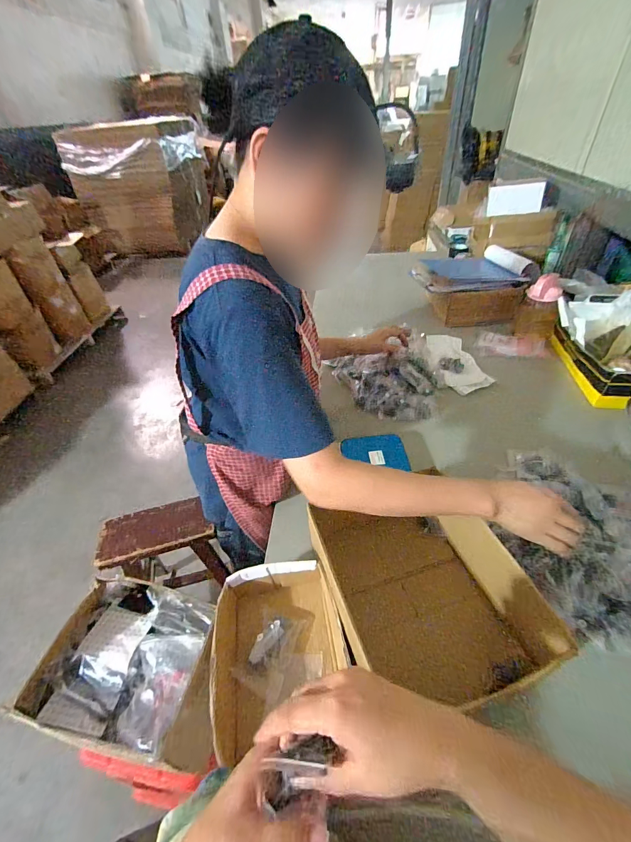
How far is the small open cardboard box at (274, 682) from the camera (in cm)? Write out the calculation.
Endpoints: (237, 572), (237, 763)
Real size ~ 28.1 cm
Size in the image = 763 - 572 = 191 px
Focal length ~ 350 px
Depth = focal length * real size / size in the image = 350 * 28.1 / 191 = 51.5 cm
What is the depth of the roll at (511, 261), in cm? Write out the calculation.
Endpoints: (486, 248), (539, 276)
Real size ~ 20.9 cm
Size in the image = sqrt((539 - 486)**2 + (276 - 248)**2) = 60 px
Depth = focal length * real size / size in the image = 350 * 20.9 / 60 = 121.9 cm
